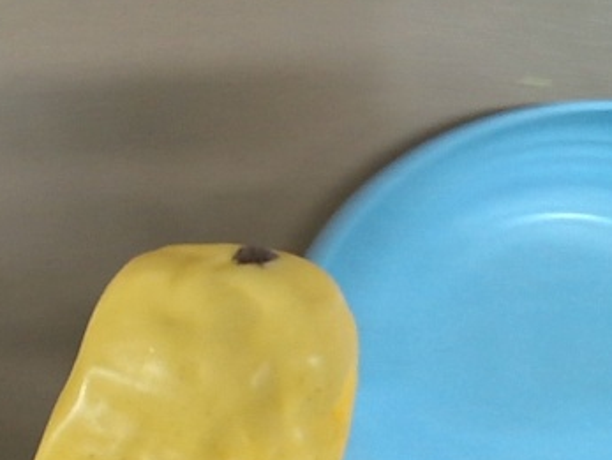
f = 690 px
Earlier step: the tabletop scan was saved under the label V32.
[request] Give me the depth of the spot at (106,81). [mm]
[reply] 254 mm.
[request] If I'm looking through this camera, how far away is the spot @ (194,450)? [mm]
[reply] 120 mm.
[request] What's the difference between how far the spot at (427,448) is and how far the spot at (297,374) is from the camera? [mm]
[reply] 142 mm.
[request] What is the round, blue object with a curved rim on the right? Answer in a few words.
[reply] A blue plate or shallow dish
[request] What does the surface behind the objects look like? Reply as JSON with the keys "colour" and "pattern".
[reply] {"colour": "greyish brown", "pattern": "mostly plain"}
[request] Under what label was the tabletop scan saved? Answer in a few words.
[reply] Label V32
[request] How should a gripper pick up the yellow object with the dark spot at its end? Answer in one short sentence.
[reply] Grip it gently around its sides, since its surface is rounded and uneven.
